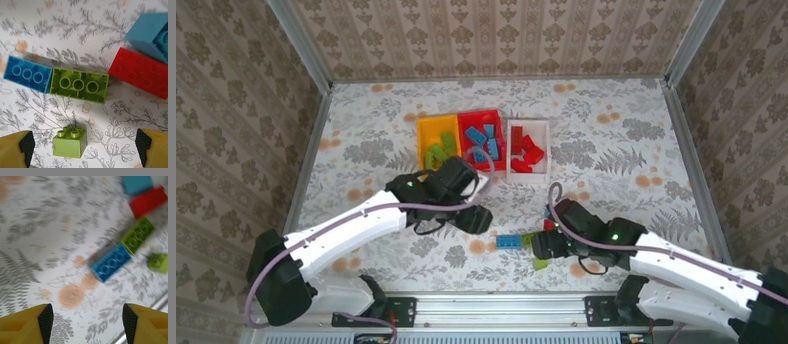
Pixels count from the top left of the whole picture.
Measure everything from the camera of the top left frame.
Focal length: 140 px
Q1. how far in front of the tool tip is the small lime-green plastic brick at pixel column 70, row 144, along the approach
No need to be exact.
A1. 3 cm more.

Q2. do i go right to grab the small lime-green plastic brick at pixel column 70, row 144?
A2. no

